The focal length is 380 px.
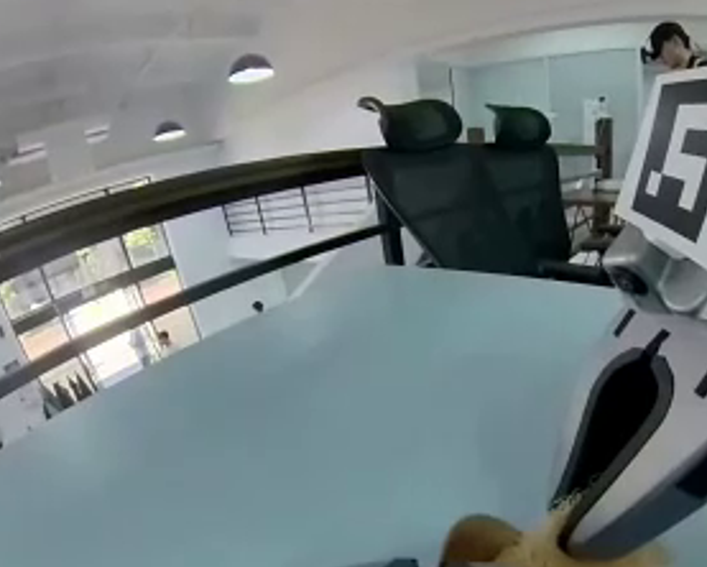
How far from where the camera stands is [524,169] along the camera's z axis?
1234 millimetres

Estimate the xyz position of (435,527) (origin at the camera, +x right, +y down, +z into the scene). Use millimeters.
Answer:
(47, 149, 201)

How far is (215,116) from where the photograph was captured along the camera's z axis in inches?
232.78

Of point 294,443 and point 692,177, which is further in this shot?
point 294,443

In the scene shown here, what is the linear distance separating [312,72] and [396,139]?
4.904m

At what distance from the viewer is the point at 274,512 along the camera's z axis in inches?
9.52

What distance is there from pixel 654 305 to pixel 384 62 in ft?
17.676

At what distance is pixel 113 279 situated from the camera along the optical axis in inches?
229.16

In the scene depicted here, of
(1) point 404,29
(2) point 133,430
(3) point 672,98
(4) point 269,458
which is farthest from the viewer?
(1) point 404,29

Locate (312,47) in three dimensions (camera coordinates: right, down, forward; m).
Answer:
(-0.582, -3.004, 4.821)

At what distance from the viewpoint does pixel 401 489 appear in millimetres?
238

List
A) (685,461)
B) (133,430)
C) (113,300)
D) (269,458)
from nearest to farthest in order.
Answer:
1. (685,461)
2. (269,458)
3. (133,430)
4. (113,300)

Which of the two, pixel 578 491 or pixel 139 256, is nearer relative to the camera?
pixel 578 491

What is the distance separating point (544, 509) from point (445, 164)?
3.020ft

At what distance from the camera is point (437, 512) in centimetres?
21.2

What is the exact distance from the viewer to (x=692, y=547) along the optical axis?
132mm

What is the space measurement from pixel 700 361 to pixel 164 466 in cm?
39.4

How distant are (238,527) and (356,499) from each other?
8.6 centimetres

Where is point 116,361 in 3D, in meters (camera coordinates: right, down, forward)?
(-3.264, 0.915, 4.952)

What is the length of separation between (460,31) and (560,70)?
4.638 feet

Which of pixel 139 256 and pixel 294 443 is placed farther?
pixel 139 256

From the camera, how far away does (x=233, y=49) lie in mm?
4915

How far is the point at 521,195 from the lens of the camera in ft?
3.858
